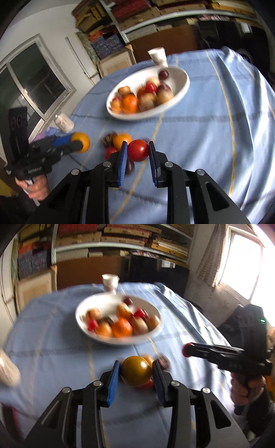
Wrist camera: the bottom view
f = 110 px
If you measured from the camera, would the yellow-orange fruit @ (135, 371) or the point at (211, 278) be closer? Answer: The yellow-orange fruit @ (135, 371).
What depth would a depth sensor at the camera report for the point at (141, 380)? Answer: Approx. 4.4 in.
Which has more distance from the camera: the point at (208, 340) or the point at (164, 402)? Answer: The point at (208, 340).
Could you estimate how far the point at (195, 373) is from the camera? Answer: Approx. 9.0 in.
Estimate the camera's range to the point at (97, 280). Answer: Approx. 42.3 in.
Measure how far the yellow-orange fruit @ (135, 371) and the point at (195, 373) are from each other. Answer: Approx. 7.9 in.
